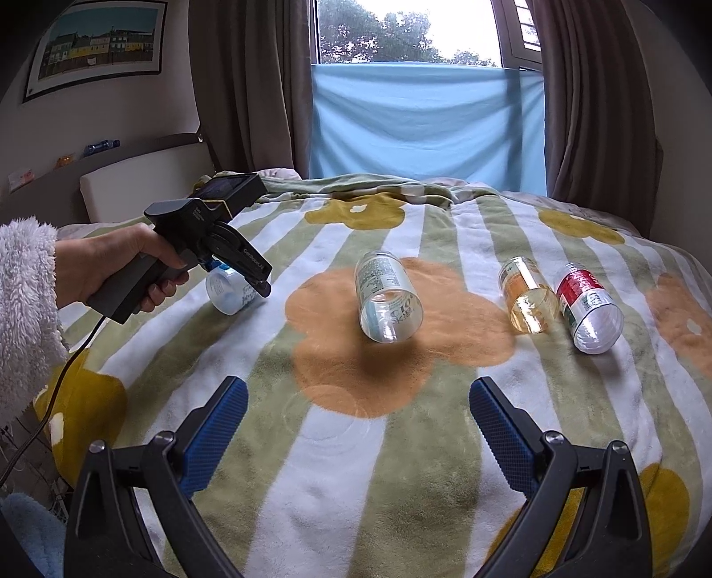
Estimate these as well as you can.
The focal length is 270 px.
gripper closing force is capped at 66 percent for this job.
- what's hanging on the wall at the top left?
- a framed picture
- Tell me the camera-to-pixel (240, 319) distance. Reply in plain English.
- 318 mm or so.
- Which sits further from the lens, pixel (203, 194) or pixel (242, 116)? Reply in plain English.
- I'd go with pixel (242, 116).
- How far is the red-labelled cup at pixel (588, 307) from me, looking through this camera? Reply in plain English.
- I'd say 204 mm.
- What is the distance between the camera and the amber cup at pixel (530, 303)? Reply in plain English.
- Approximately 249 mm.
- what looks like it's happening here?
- someone is using hand-held grippers to pick up clear containers from a bed.
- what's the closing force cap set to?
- the closing force is capped at 66 percent.
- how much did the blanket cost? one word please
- unknown
